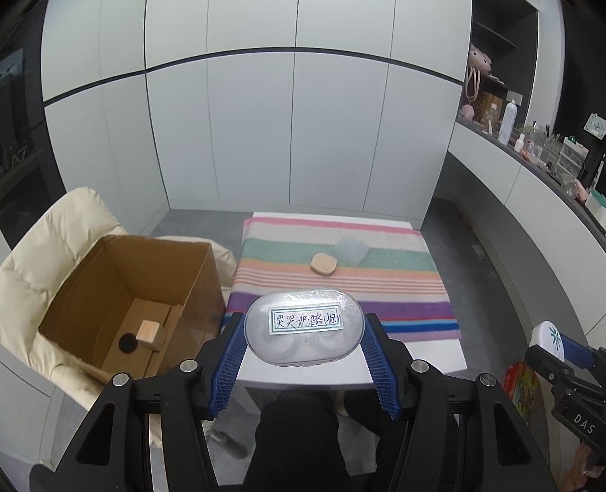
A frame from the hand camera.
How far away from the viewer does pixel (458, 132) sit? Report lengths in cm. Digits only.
104.3

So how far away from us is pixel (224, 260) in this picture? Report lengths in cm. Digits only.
58.1

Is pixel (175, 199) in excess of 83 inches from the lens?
nope

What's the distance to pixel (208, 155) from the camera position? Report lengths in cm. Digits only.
134.3

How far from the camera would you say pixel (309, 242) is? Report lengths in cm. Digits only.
70.1

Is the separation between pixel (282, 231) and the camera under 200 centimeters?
yep

